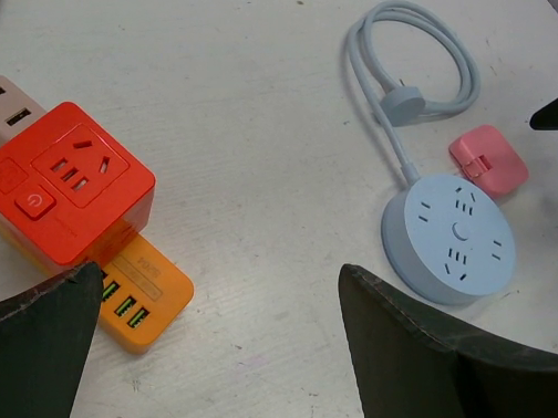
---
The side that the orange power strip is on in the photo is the left.
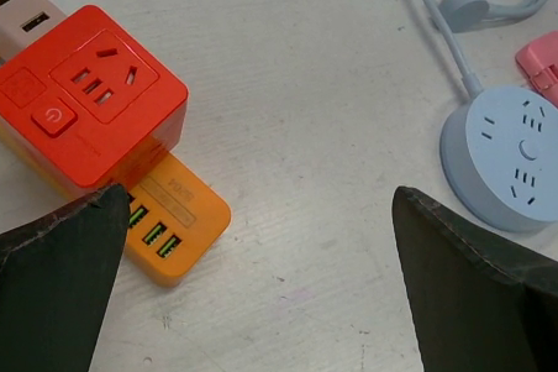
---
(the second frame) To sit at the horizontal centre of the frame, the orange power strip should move right.
